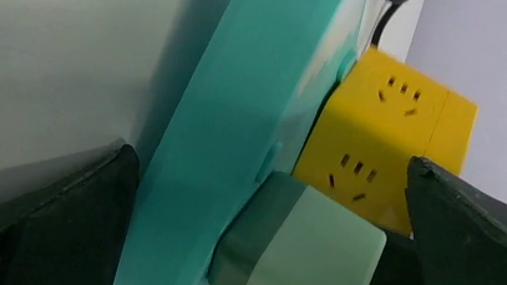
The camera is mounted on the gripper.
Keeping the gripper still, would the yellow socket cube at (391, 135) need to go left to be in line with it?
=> Yes
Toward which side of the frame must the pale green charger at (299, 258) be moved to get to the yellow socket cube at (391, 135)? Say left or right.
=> right
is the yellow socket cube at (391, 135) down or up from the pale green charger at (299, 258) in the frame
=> up
